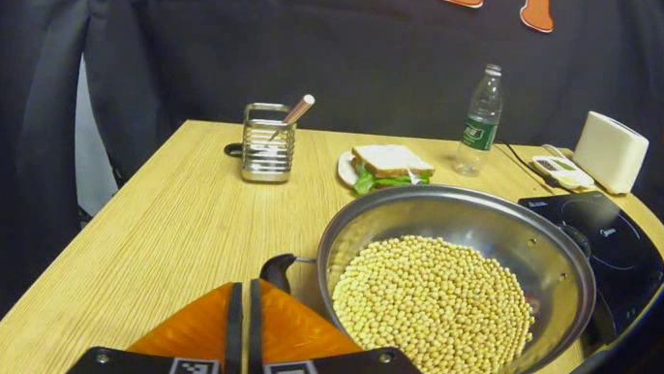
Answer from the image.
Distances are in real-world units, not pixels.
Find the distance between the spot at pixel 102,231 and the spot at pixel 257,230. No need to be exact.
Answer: approximately 17cm
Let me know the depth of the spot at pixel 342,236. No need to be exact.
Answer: approximately 26cm
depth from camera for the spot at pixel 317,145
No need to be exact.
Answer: approximately 58cm
